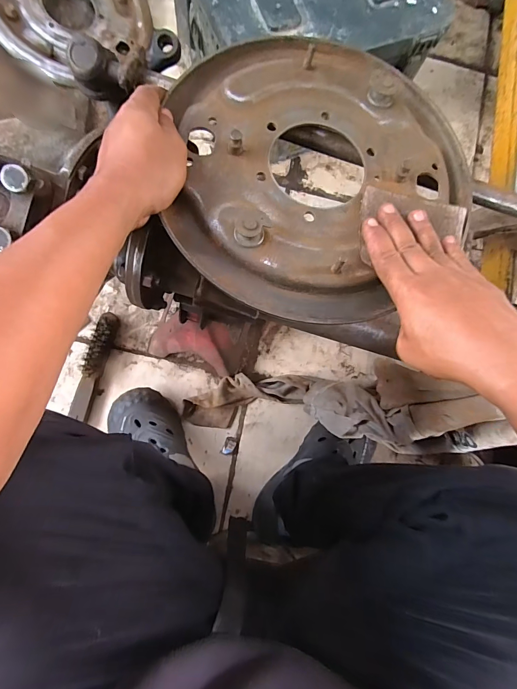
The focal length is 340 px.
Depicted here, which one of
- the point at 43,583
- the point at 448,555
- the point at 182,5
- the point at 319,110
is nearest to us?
the point at 43,583

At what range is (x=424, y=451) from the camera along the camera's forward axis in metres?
0.565

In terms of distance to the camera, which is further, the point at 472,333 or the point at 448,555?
the point at 448,555

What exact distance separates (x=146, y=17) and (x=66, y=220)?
73.7 cm

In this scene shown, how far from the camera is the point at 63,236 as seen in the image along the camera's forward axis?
212 millimetres

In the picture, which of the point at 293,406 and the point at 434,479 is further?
the point at 293,406

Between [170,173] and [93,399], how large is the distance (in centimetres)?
46.4

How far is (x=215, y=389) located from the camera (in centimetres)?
63.1

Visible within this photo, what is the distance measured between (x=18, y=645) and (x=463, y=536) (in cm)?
31.3

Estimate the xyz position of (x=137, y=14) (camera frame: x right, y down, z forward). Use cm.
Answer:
(-23.8, -65.0, 67.0)

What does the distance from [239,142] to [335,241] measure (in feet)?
0.399

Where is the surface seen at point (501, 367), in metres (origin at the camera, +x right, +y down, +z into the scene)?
(0.154, 0.014, 0.215)

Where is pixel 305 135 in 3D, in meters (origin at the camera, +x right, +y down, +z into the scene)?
(0.048, -0.214, 0.347)

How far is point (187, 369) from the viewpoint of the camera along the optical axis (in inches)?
25.33

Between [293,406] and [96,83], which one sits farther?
[293,406]

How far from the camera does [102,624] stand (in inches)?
9.24

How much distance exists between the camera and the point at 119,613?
0.241 m

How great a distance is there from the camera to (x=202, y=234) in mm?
303

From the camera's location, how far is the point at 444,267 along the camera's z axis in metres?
0.269

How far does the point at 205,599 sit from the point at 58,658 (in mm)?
105

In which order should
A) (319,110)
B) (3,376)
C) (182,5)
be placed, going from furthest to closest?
(182,5)
(319,110)
(3,376)

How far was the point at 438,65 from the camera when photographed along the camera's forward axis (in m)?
0.755

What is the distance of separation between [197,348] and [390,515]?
36.5 centimetres
